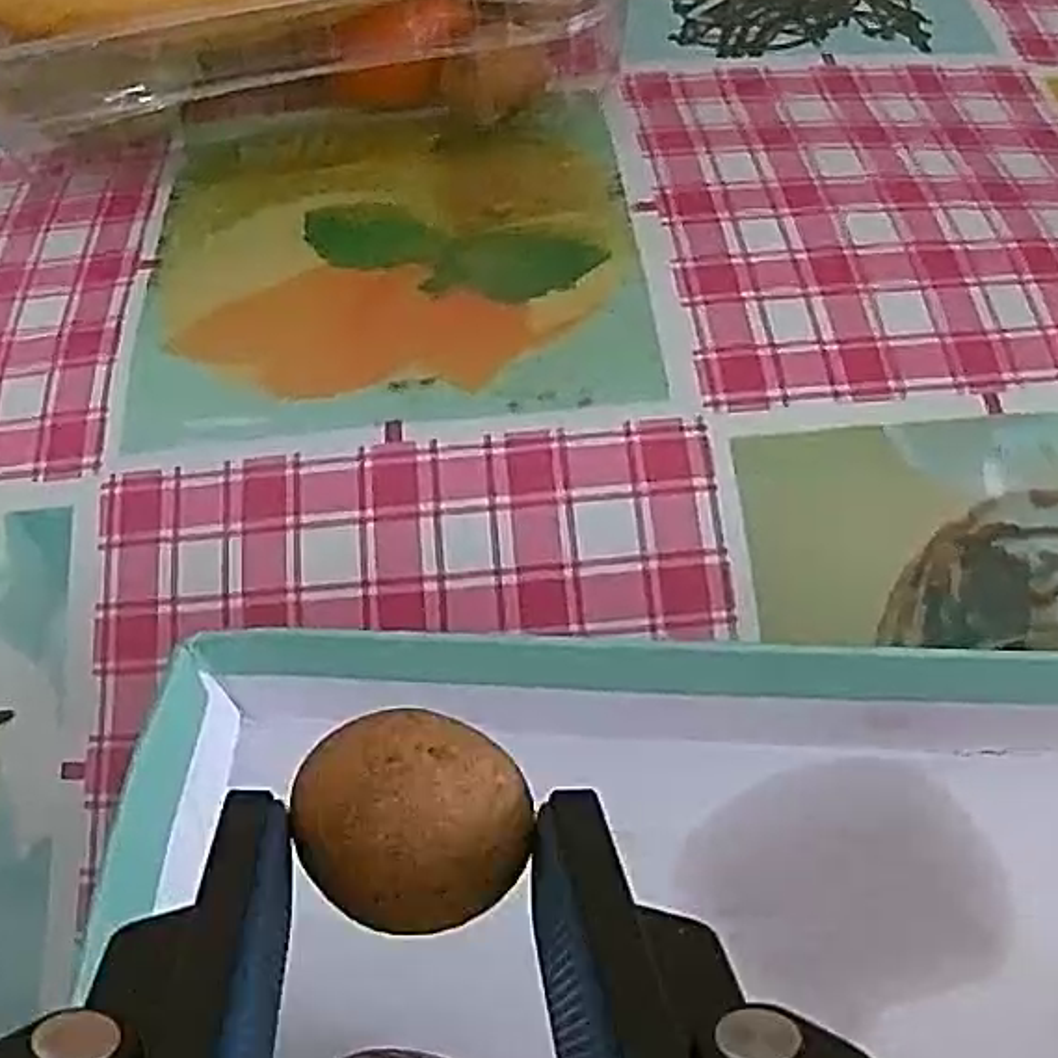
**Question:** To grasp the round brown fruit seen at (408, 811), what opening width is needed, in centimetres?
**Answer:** Looks like 2.6 centimetres.

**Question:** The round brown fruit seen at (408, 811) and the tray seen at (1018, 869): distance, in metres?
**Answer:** Estimated: 0.124 metres.

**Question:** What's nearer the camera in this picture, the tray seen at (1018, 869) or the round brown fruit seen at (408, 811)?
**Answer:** The nearer one is the round brown fruit.

